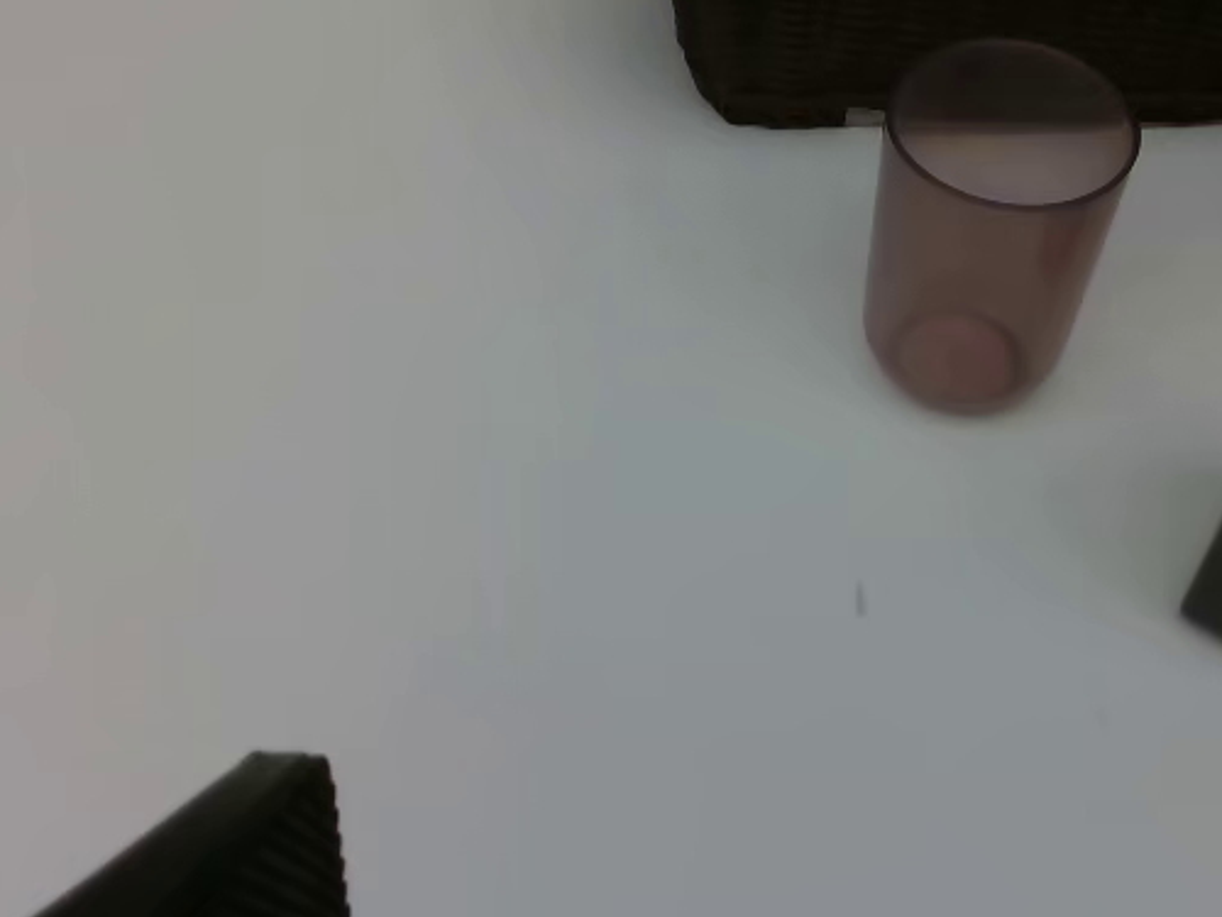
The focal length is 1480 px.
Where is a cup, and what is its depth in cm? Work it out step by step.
Pixel: (1010, 145)
Edge pixels: (912, 394), (1044, 47)
Span in the image = sqrt((1044 - 912)^2 + (394 - 47)^2) = 371 px
True span ≈ 11.0 cm
Depth = focal length * true span / span in the image = 1480 * 11.0 / 371 = 43.9 cm
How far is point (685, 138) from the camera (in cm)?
52.7
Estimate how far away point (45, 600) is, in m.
0.401
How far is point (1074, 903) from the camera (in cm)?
37.1
